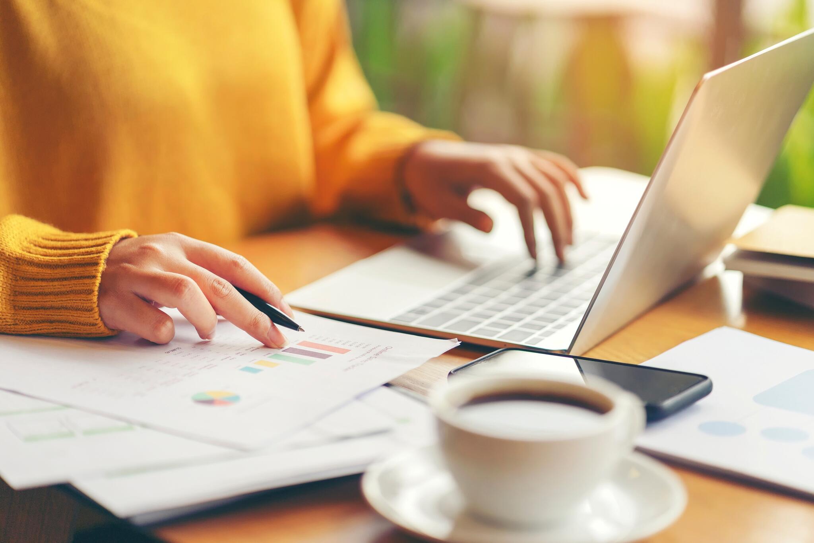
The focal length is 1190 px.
closer to camera (the white coffee cup at (x=533, y=455) vs the smartphone at (x=582, y=370)): the white coffee cup
depth to the black ballpoint pen at (x=270, y=311): 68.6cm
the laptop keyboard at (x=519, y=296) camera distance: 79.2cm
the point at (x=69, y=284) to the point at (x=803, y=447) depth separation: 14.0cm
the point at (x=177, y=111) distance from lens: 94.1cm
